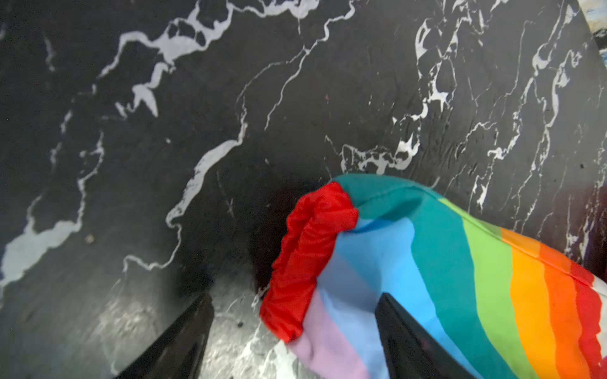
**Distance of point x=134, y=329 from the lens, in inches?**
3.7 inches

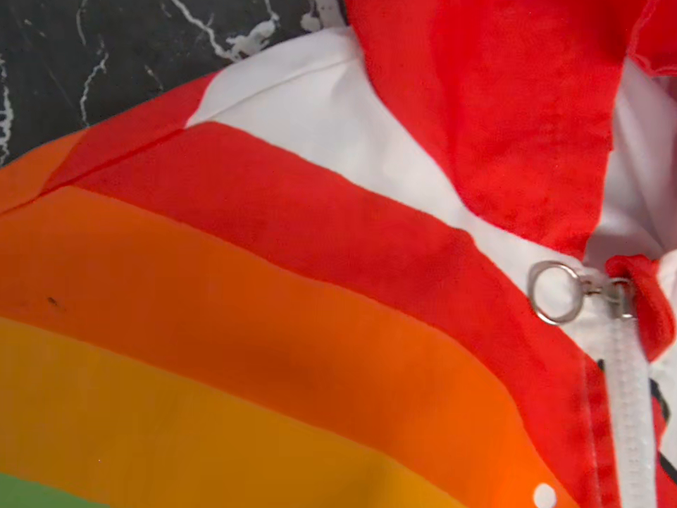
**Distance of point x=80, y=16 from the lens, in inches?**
7.0 inches

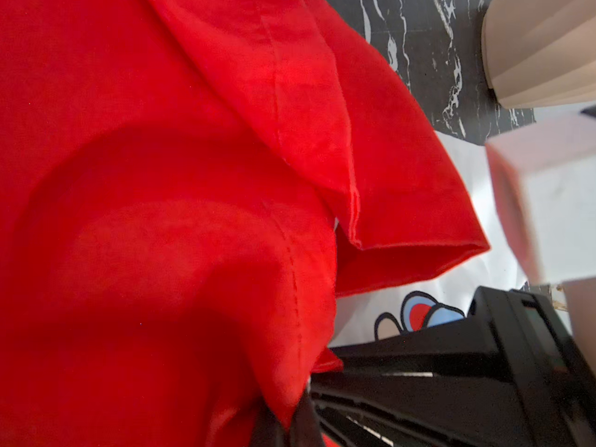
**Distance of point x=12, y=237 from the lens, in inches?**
3.0 inches

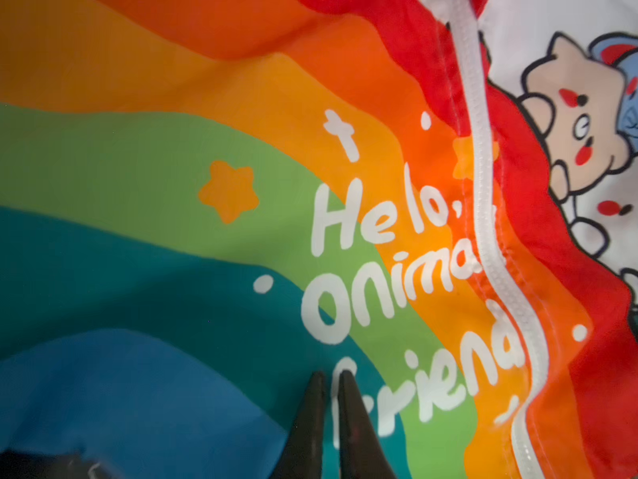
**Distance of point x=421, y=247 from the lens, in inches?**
4.7 inches

